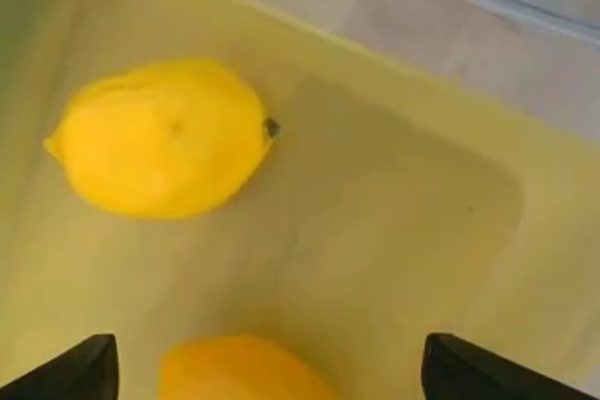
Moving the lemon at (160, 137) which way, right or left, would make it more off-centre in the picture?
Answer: left
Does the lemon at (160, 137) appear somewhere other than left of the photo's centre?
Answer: no
